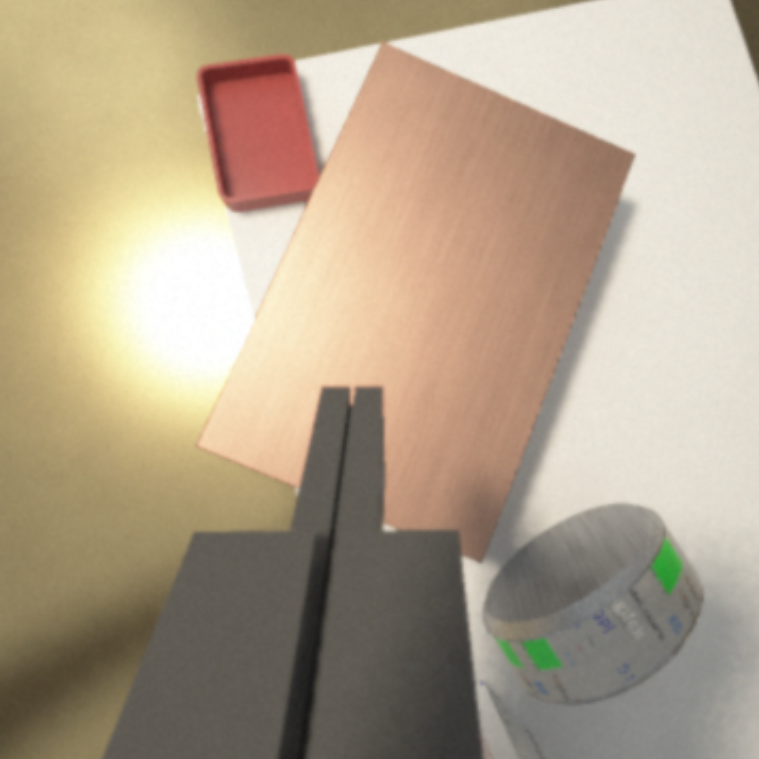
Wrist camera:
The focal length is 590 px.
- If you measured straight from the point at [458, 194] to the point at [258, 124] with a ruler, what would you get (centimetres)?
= 11.6
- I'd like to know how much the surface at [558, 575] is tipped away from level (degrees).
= 90
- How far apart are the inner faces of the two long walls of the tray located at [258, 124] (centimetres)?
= 4.3
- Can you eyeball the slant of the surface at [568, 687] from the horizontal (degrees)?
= 43
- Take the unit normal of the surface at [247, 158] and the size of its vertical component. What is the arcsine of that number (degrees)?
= 90
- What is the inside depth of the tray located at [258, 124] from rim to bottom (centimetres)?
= 1.3
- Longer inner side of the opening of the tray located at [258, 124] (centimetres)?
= 6.5
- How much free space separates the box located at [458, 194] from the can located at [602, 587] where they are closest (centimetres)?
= 1.9
